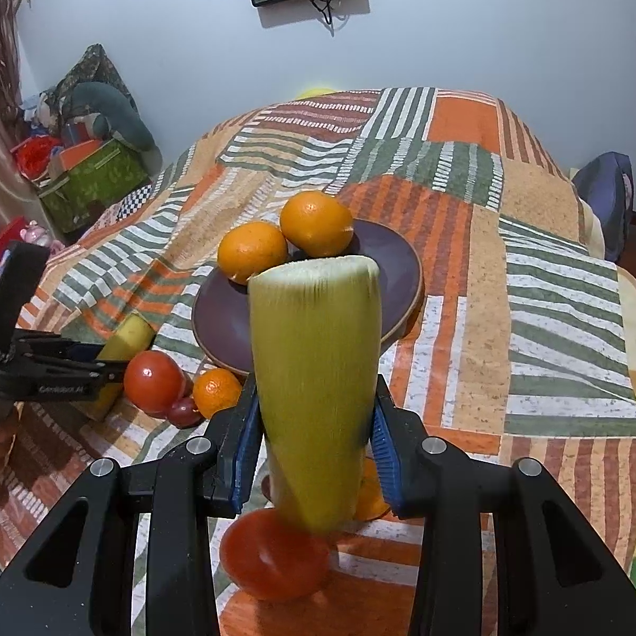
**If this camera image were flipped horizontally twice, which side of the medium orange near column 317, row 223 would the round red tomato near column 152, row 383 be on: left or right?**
left

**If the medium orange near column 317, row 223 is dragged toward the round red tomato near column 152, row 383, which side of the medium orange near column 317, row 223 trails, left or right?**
right

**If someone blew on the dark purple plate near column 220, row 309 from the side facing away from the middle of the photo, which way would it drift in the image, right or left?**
right

